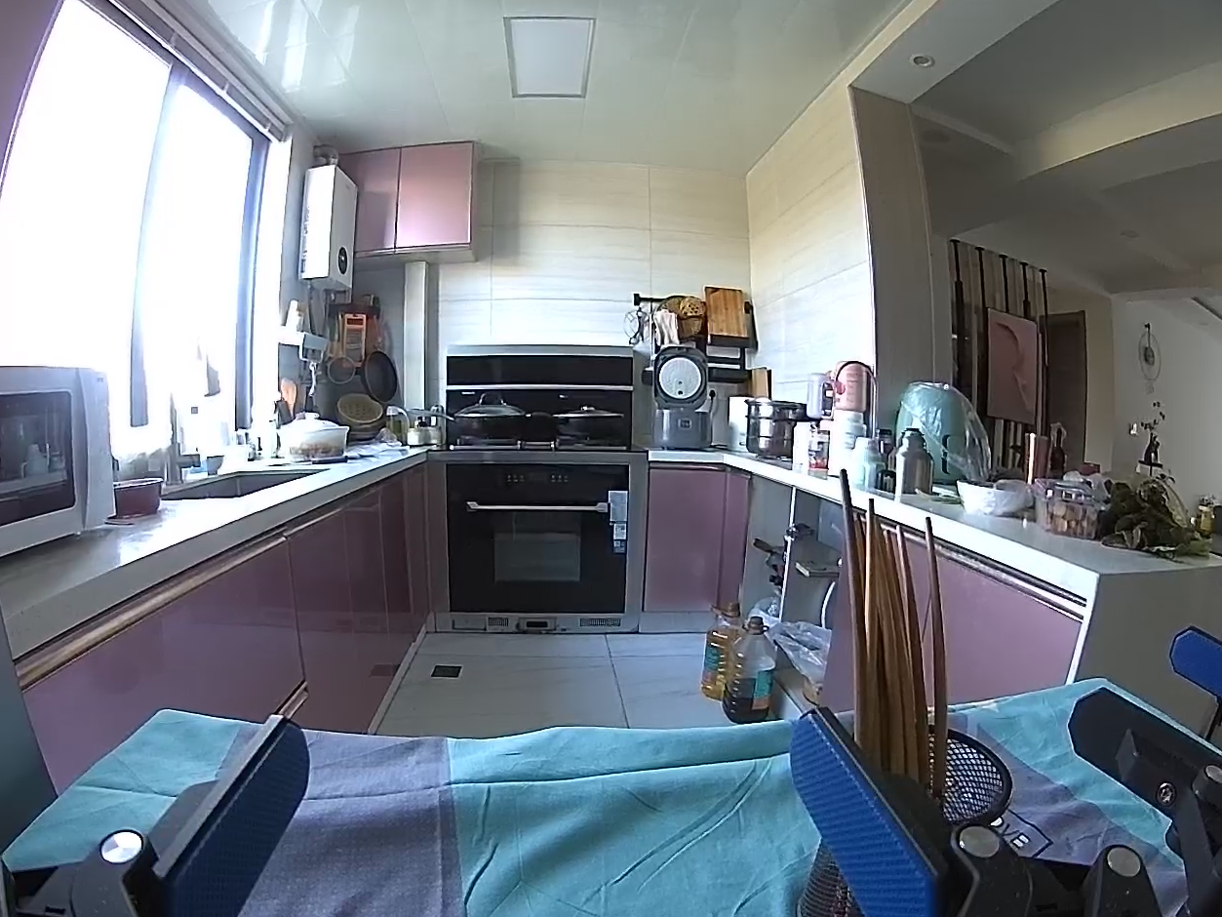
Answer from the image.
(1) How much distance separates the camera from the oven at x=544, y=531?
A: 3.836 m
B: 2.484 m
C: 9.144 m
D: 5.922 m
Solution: B
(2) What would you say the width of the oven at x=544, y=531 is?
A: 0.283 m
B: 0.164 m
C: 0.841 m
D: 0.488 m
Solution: C
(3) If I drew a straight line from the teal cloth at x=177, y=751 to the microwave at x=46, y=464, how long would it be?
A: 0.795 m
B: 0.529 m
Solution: B
